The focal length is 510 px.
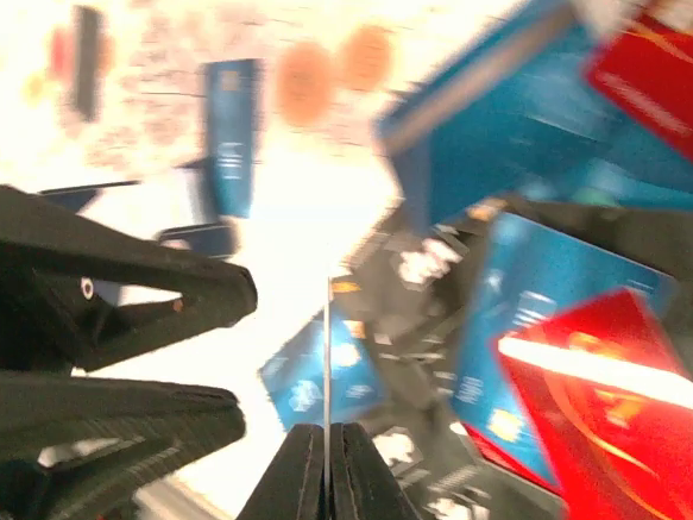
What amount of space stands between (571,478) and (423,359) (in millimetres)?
67

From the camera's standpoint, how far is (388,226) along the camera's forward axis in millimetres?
219

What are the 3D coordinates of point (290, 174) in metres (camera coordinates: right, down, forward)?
(-0.028, -0.043, 0.257)

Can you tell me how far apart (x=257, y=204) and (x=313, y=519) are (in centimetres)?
22.7

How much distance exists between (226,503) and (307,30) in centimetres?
29.7

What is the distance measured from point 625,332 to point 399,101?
0.387 feet

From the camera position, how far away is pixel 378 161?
219mm

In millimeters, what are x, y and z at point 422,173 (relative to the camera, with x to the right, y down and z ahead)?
(30, -34, 203)

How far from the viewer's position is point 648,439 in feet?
0.509

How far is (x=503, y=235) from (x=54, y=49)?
44.9 centimetres

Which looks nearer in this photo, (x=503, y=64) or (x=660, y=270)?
(x=660, y=270)

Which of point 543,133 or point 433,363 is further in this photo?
point 433,363

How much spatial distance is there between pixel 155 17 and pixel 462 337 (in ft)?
0.925

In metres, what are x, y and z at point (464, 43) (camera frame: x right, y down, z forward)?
(0.042, -0.078, 0.186)

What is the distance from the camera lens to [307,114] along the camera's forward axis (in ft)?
0.802

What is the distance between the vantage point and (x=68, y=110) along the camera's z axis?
439 millimetres

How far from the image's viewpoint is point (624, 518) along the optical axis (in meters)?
0.163

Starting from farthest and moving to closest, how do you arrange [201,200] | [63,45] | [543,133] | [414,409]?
[63,45] > [201,200] > [414,409] > [543,133]

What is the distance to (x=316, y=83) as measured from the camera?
0.781 ft

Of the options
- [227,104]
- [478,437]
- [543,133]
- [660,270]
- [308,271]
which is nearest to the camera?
[660,270]

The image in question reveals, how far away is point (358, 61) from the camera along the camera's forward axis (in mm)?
220

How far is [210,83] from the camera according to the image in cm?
29.3

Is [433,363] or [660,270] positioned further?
[433,363]
